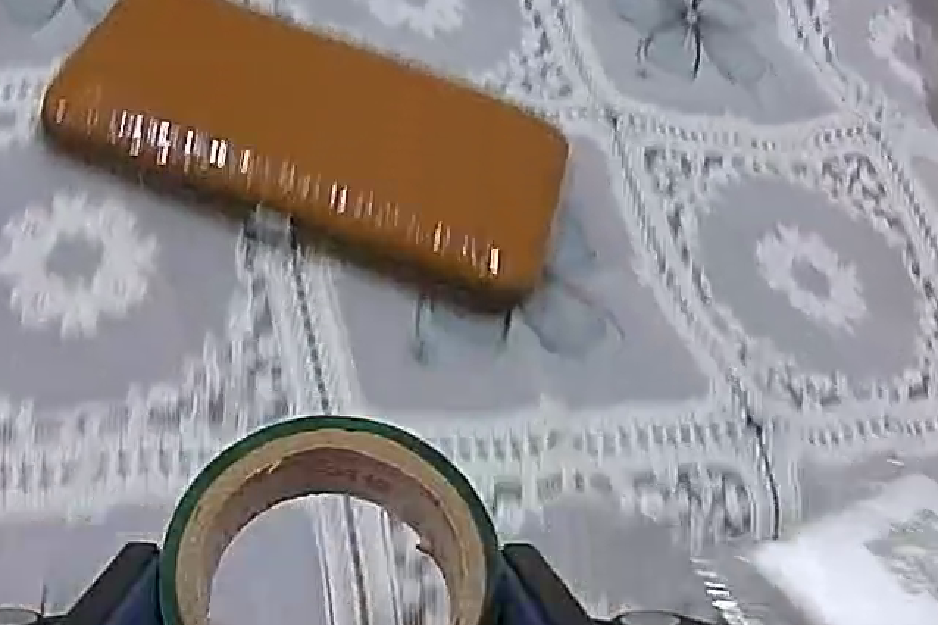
The orange case sits 31.2 cm from the camera.
Physically, the orange case is about 14.8 cm in length.
The distance separating the green tape roll at pixel (388, 468) and the orange case at pixel (381, 155) is roughly 17.6 cm.
